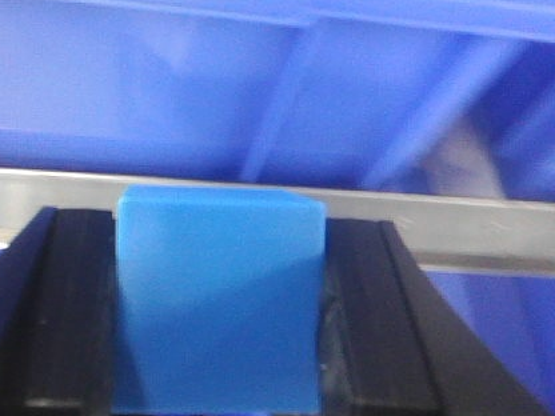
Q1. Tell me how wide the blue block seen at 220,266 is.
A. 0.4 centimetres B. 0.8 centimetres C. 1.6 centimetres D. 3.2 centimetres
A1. D

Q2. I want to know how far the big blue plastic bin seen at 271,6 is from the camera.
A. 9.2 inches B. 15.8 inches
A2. A

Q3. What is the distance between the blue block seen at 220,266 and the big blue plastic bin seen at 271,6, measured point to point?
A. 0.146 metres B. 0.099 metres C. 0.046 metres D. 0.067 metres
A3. A

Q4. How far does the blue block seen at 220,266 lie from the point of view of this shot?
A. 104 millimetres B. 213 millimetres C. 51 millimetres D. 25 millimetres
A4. A

